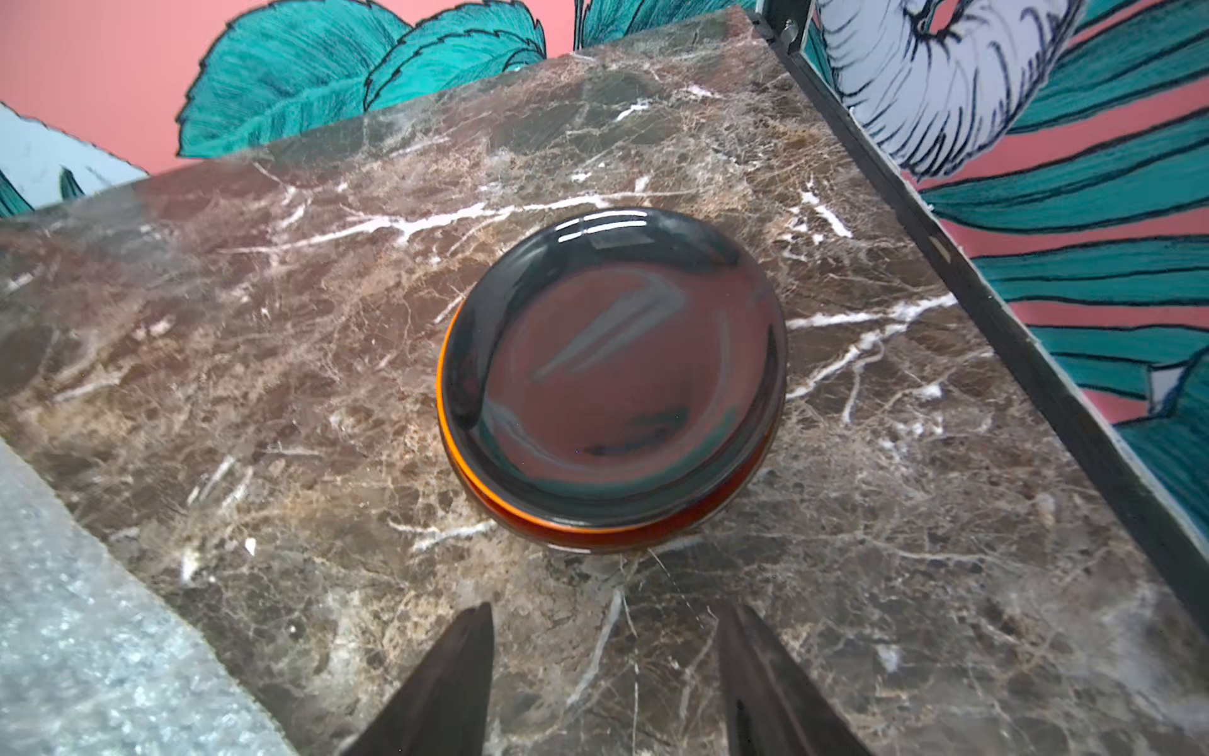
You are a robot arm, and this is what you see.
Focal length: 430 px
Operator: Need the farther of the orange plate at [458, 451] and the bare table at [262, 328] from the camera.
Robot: bare table
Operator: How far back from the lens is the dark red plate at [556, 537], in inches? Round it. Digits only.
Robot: 6
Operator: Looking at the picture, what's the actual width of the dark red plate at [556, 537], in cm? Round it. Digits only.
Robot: 14
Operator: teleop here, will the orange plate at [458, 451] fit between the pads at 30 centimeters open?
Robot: Yes
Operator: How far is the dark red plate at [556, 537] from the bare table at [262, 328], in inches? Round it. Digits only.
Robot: 9
